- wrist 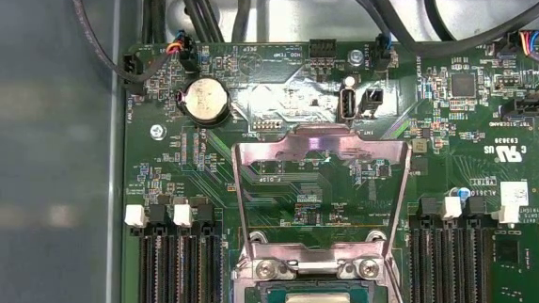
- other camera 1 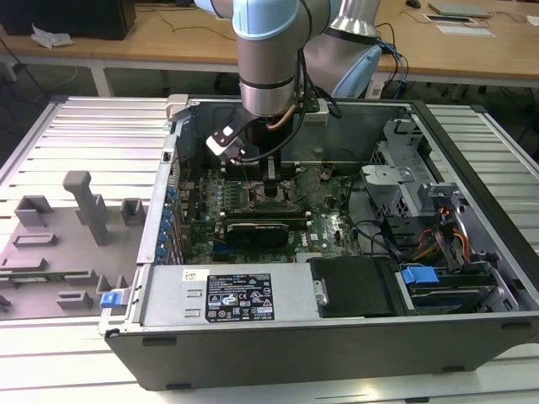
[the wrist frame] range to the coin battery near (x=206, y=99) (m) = 0.172
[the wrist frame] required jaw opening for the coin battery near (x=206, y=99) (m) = 0.022
